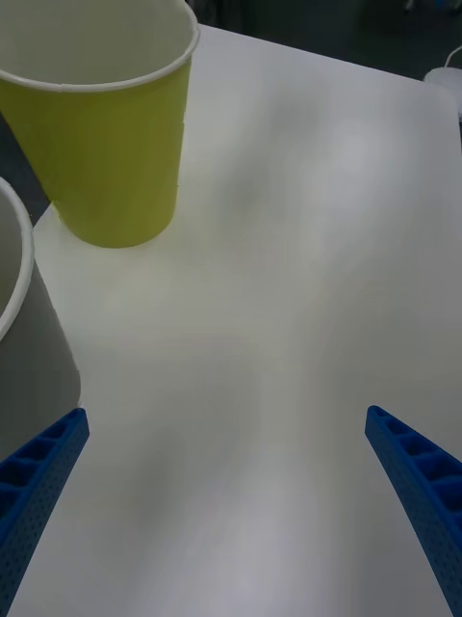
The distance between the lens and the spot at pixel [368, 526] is 14.4 in.
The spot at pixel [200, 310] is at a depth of 18.2 in.
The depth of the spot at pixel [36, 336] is 9.3 in.
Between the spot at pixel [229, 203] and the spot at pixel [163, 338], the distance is 9.3 in.
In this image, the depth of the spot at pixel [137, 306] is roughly 18.0 in.
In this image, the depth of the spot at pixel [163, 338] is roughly 17.3 in.
